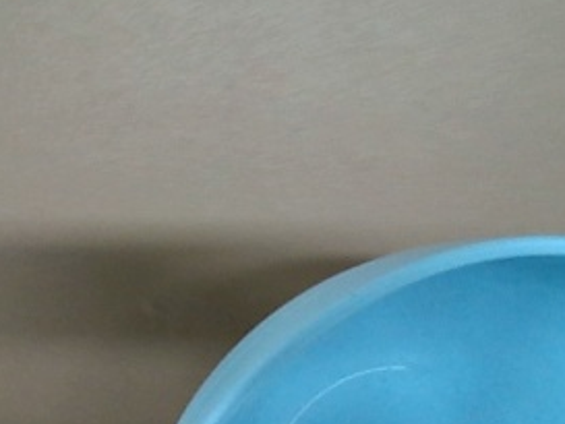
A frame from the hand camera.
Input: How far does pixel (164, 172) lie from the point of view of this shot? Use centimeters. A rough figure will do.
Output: 22 centimeters
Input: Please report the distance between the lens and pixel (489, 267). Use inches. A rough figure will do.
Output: 7 inches
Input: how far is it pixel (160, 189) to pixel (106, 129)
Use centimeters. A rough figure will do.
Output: 2 centimeters
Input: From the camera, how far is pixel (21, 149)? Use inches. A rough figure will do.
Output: 8 inches
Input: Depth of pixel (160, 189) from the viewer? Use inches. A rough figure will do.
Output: 9 inches
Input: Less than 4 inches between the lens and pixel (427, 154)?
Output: no
